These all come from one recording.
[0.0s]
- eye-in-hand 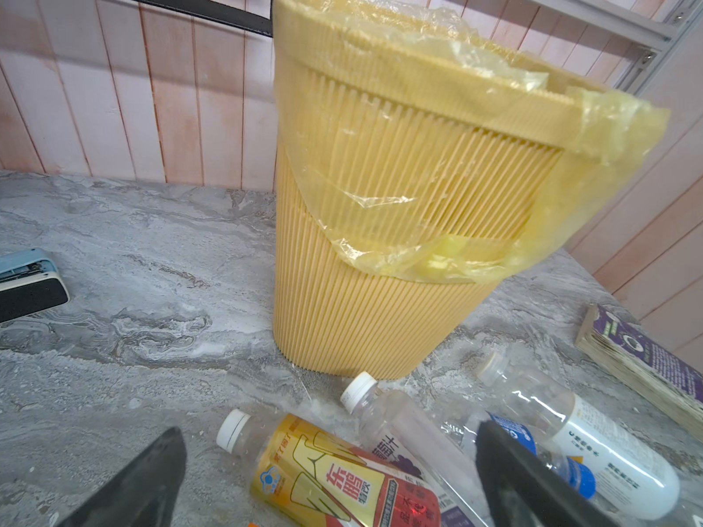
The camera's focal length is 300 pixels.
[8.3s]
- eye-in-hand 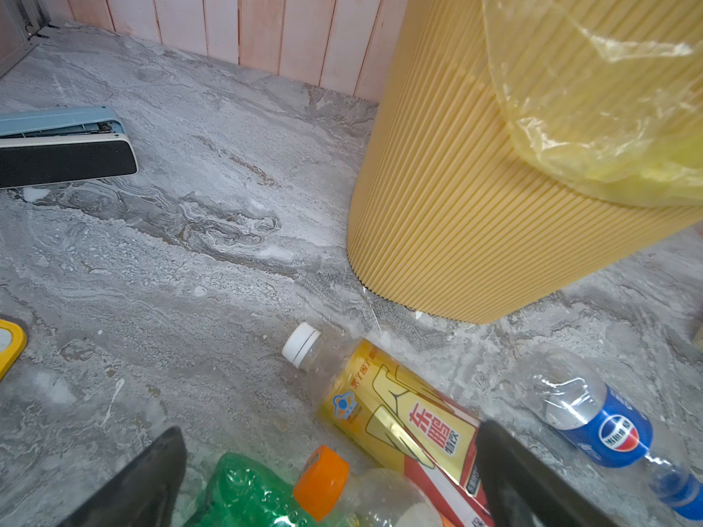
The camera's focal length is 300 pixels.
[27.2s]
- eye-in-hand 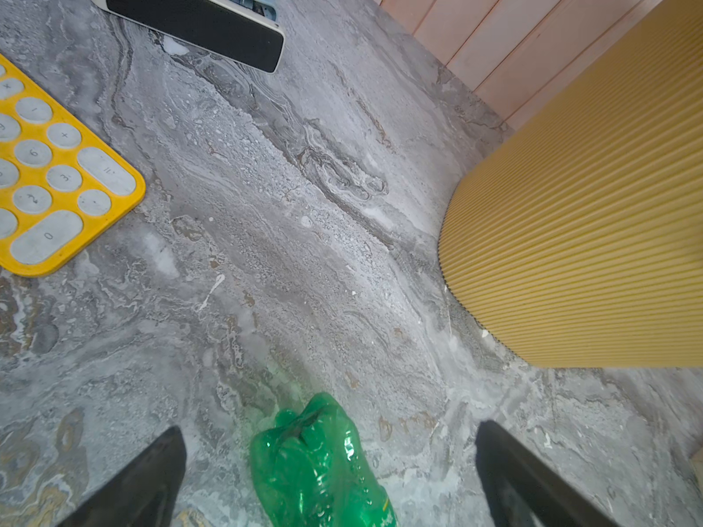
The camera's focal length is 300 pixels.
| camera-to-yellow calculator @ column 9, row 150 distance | 6.1 inches. |
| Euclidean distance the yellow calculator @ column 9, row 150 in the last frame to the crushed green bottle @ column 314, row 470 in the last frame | 9.3 inches. |
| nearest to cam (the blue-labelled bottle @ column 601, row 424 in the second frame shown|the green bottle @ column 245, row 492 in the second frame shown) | The green bottle. |
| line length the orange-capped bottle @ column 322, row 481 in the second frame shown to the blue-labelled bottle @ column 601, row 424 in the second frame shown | 9.4 inches. |
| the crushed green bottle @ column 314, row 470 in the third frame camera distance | 5.6 inches. |
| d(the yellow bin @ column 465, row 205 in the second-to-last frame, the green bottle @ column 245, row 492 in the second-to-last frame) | 8.2 inches. |
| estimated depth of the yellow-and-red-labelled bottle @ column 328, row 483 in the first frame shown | 8.5 inches. |
